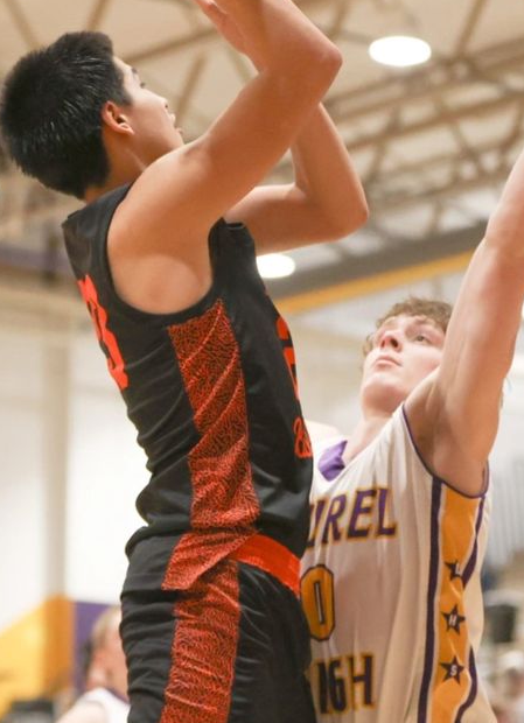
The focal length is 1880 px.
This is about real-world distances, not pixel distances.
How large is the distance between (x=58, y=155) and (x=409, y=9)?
1293cm

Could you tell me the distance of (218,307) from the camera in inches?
138

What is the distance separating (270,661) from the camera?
343cm

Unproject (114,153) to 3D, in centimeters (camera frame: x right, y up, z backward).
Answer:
(-28, 40, -362)

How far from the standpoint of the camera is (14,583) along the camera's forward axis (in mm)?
20403

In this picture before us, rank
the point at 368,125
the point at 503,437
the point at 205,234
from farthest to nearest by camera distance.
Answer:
the point at 503,437 → the point at 368,125 → the point at 205,234

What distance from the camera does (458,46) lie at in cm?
1502

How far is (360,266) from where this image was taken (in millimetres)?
17646

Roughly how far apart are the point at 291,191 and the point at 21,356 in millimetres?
17227

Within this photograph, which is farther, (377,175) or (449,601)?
(377,175)

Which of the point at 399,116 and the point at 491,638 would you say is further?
the point at 491,638

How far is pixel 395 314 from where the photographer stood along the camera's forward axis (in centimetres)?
409

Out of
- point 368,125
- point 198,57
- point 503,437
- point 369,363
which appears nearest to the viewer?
point 369,363

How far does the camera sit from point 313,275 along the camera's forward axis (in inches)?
710

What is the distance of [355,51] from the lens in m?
16.7

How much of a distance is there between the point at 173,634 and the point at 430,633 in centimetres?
59

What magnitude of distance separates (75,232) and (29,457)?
17.4 metres

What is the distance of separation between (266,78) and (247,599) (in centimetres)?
94

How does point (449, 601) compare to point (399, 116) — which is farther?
point (399, 116)

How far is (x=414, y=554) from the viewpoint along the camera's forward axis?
12.2 feet

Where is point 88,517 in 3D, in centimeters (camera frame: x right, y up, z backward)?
(-194, -173, -2100)

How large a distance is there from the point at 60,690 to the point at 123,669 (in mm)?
14176

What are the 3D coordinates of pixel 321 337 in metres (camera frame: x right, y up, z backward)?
(0.74, 0.30, -23.37)
